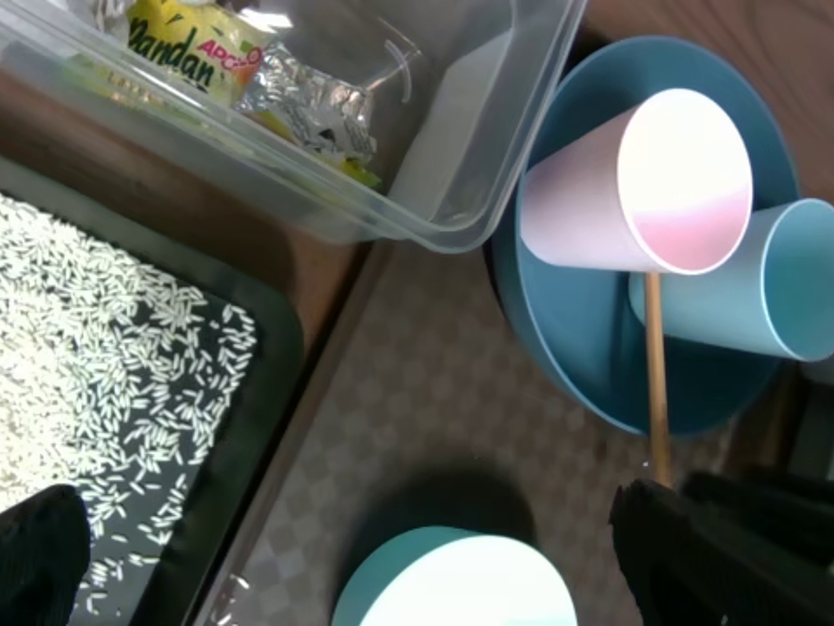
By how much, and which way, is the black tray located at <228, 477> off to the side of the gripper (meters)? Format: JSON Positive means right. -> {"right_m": -0.052}
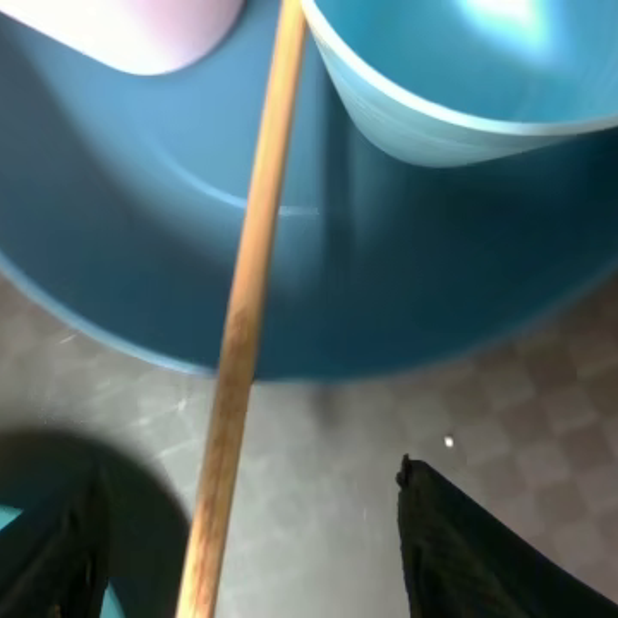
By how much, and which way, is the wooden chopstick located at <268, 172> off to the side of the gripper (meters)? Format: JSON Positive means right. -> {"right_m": 0.006}
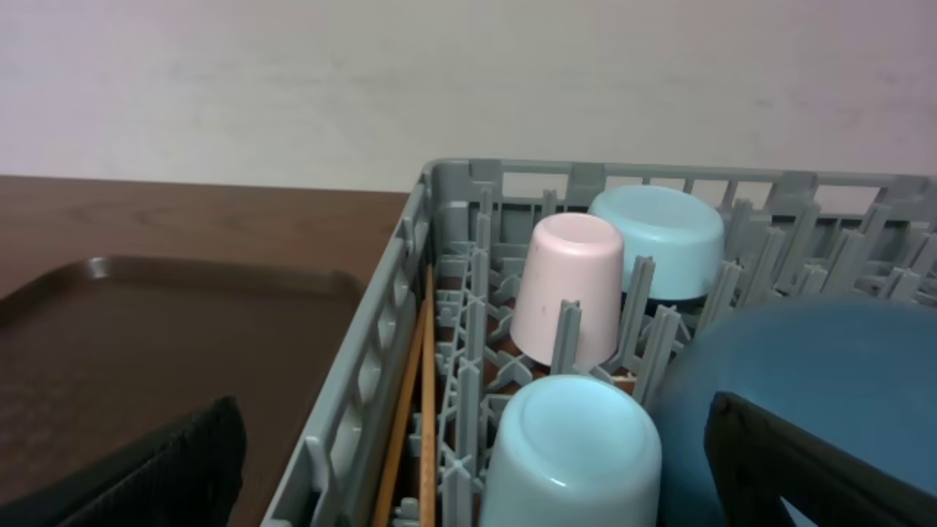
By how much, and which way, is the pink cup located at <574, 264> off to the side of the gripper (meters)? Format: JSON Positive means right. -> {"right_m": 0.065}
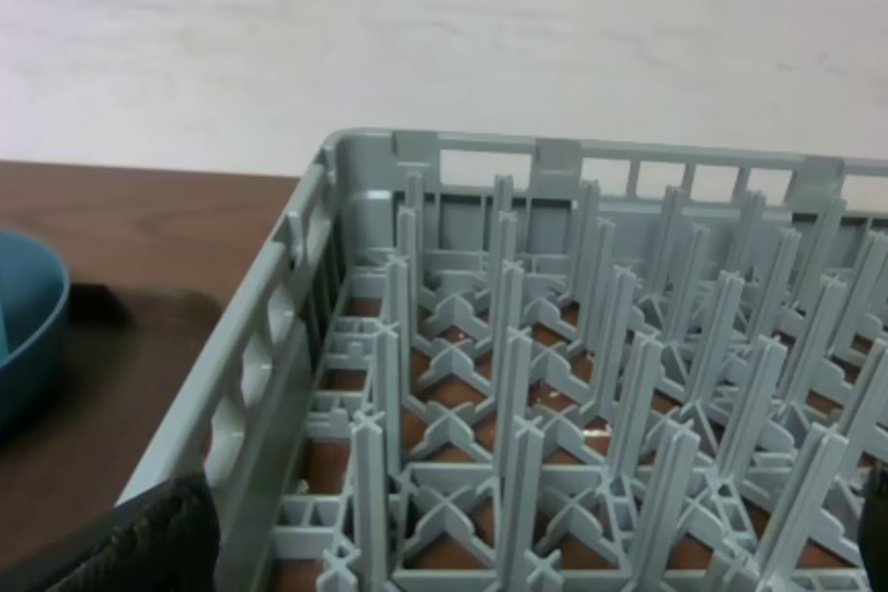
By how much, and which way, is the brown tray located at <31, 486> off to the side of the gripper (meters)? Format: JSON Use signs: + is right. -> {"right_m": -0.215}
